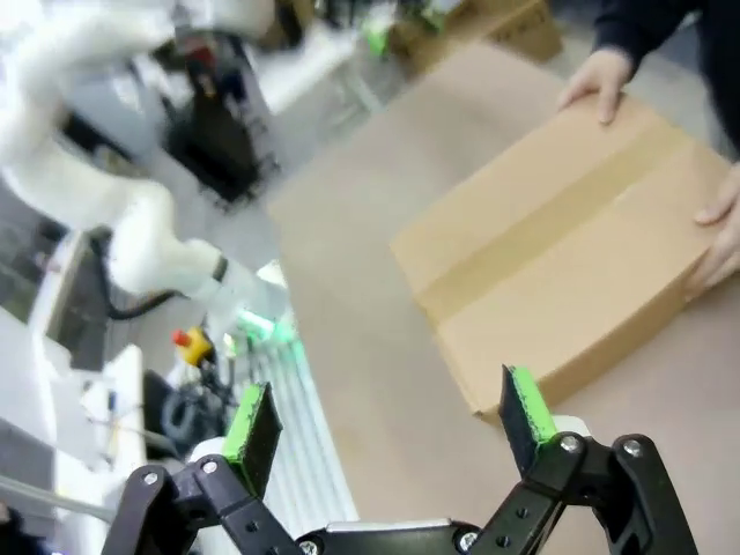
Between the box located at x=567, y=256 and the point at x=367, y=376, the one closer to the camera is the box located at x=567, y=256.
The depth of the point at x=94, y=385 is 90.0 centimeters.
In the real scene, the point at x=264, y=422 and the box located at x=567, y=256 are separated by 32.1 centimeters, point to point.
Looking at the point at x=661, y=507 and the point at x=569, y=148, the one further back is the point at x=569, y=148.
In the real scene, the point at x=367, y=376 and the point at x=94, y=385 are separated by 80.3 centimeters, point to point.
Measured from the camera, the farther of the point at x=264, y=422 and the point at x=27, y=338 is the point at x=27, y=338.
